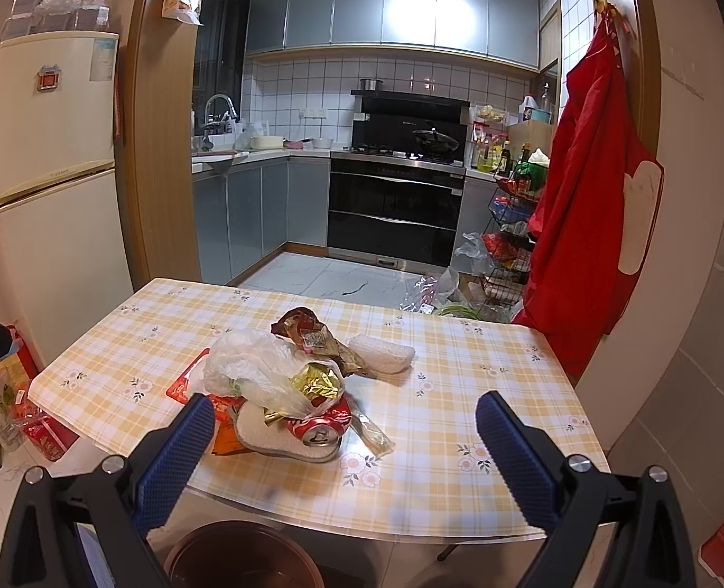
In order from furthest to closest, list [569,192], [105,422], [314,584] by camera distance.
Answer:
[569,192] > [105,422] > [314,584]

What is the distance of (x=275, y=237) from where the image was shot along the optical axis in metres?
2.21

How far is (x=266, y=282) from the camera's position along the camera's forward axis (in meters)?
1.98

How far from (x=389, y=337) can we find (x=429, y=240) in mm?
1573

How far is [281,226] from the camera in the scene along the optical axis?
2.28 meters

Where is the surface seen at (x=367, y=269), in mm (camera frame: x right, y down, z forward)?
(36, -177, 2309)

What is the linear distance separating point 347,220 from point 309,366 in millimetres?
1922

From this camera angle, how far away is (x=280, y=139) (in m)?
2.16

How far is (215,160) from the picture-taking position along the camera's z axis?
1.33 meters

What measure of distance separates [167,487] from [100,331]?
0.82 meters

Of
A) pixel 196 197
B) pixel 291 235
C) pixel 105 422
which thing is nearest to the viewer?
pixel 105 422

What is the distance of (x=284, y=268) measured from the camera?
218.2 cm

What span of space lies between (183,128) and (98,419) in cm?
108.7

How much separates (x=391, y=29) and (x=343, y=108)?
2.719 feet

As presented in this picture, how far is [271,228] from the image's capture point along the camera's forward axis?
2129mm

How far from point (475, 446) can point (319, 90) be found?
2.78 meters

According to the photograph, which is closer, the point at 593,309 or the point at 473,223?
the point at 593,309

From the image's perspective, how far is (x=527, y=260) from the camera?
1.44 m

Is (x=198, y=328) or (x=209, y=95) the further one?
(x=209, y=95)

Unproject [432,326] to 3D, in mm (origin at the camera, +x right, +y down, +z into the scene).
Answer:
(177, 80, 800)

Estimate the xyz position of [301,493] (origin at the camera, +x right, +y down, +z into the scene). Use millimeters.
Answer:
(-81, 275, 384)

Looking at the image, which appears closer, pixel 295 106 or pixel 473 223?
pixel 473 223

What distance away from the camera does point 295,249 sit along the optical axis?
2.43 metres
